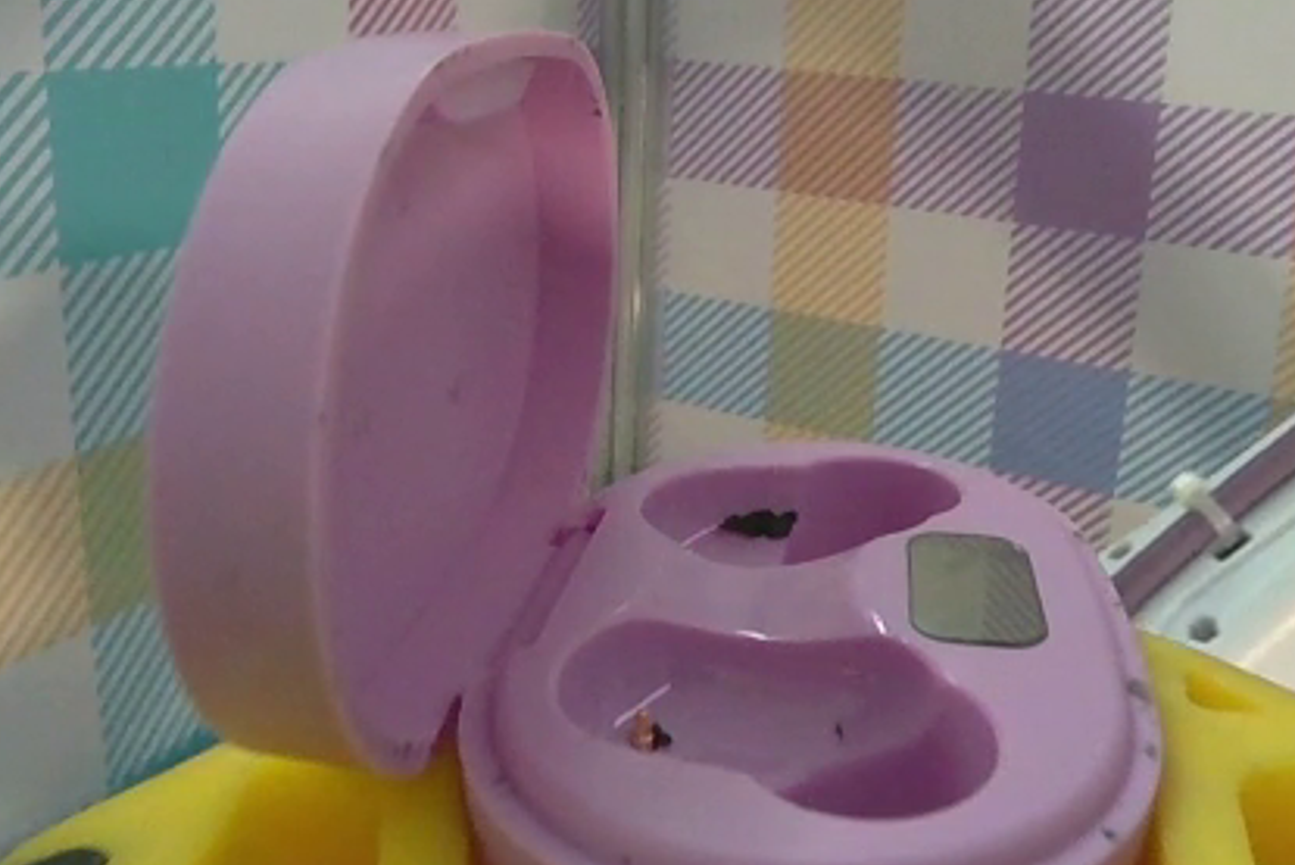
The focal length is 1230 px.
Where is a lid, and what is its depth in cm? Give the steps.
Location: (382, 351)
Edges: (336, 759), (419, 39)
Apparent span = √((419 − 336)² + (759 − 39)²) = 725 px
Physical span ≈ 3.5 cm
Distance from the camera = focal length × physical span / apparent span = 1230 × 3.5 / 725 = 5.9 cm
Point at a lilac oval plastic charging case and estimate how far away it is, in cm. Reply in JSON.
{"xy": [800, 716], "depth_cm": 7.1}
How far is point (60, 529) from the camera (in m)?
0.560
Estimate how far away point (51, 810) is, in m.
0.572
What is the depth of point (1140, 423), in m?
0.808
